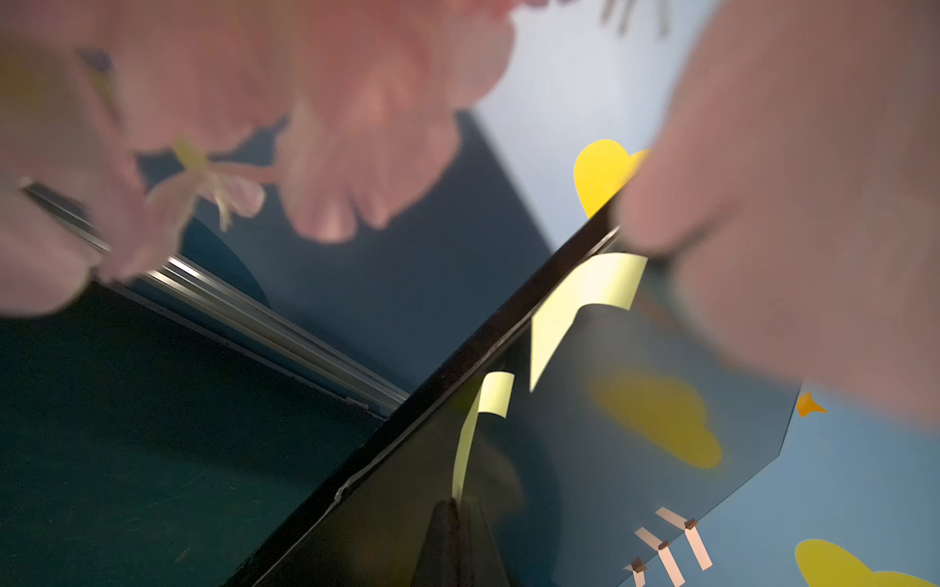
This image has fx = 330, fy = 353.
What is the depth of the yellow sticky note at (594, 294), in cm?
12.0
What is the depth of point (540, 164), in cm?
39.7
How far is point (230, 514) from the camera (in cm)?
34.1
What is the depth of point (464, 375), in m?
0.12
